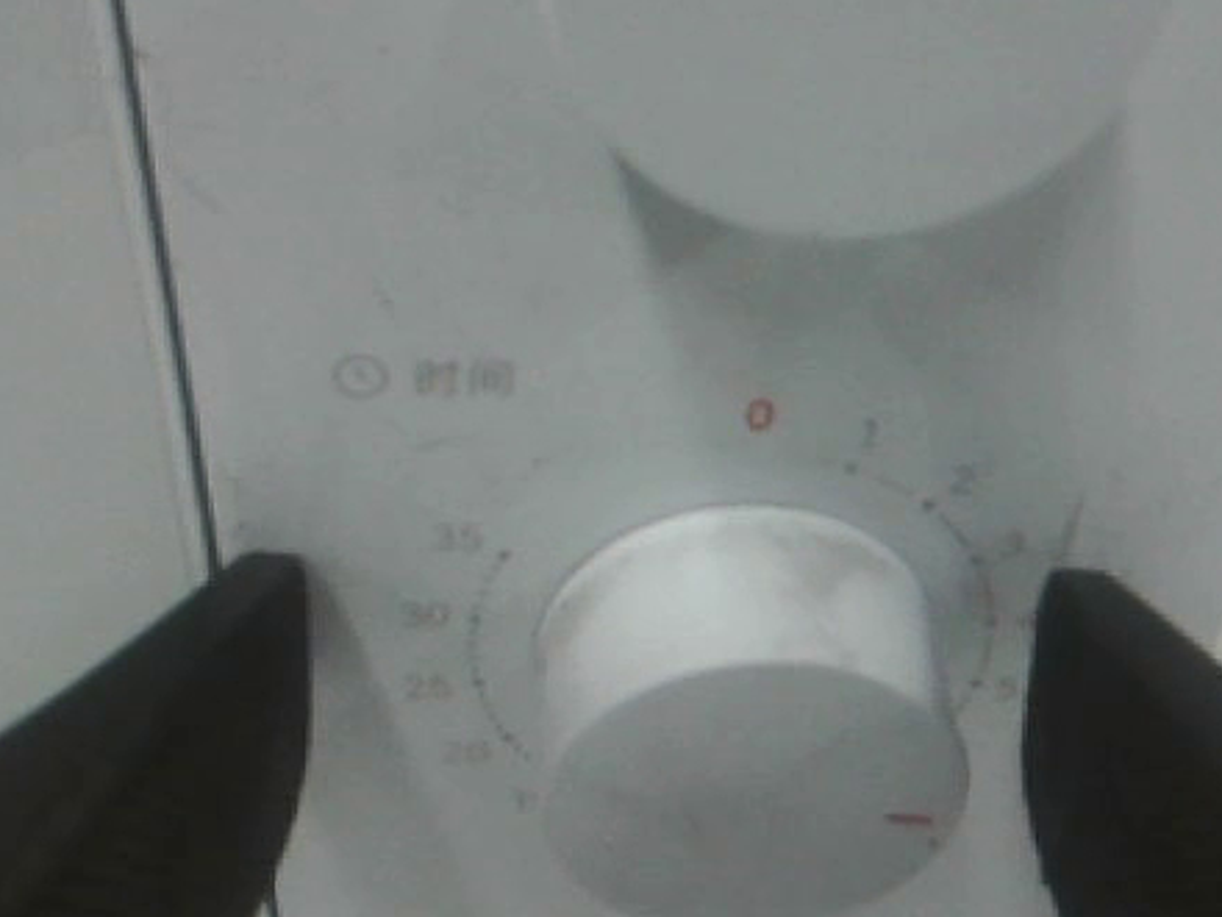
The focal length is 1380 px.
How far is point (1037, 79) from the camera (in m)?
0.083
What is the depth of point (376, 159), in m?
0.100
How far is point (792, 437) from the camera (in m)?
0.116
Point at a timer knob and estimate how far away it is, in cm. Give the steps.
Pixel: (754, 743)
Opposite edges: (545, 723), (947, 709)
Apparent span = √((947 − 545)² + (723 − 709)²) = 402 px
Physical span ≈ 3.4 cm
Depth = focal length × physical span / apparent span = 1380 × 3.4 / 402 = 11.7 cm
